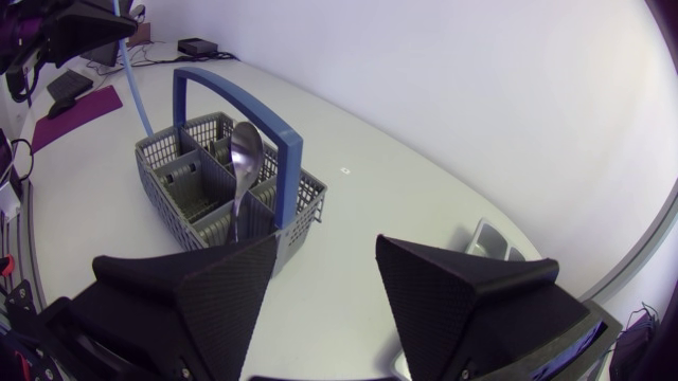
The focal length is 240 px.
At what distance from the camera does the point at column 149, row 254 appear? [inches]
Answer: It's roughly 10 inches from the lens.
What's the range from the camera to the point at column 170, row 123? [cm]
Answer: The depth is 48 centimetres.
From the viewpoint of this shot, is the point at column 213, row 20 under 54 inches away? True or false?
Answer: True.
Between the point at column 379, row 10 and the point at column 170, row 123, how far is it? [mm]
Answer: Around 638 millimetres.
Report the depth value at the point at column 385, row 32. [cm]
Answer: Roughly 58 centimetres from the viewpoint.
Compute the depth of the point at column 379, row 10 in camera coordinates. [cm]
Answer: I'd estimate 56 centimetres.
